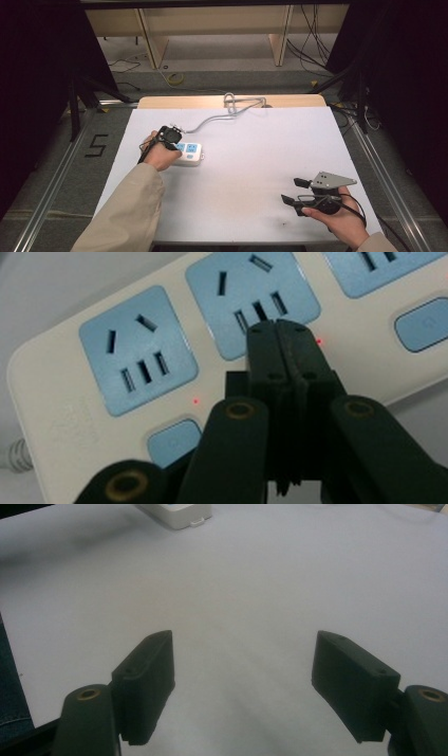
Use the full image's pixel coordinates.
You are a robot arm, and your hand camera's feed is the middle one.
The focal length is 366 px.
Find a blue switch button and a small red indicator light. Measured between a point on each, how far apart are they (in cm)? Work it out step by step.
Blue switch button: at (428, 323), depth ≈ 10.5 cm
Small red indicator light: at (319, 341), depth ≈ 10.9 cm
Difference in the image plane ≈ 3.1 cm
Depth difference = 10.9 − 10.5 = 0.4 cm
Distance = √(difference in the image plane² + depth difference²) = √(3.1² + 0.4²) = 3.1 cm
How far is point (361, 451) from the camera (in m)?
0.059
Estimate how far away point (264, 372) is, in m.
0.078
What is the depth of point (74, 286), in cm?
16.3
